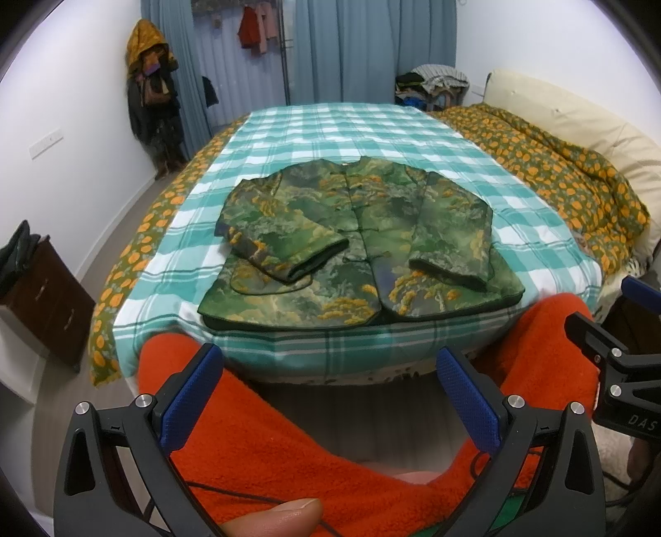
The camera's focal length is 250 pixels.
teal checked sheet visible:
Yes
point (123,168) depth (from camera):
1.620 m
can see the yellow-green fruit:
No
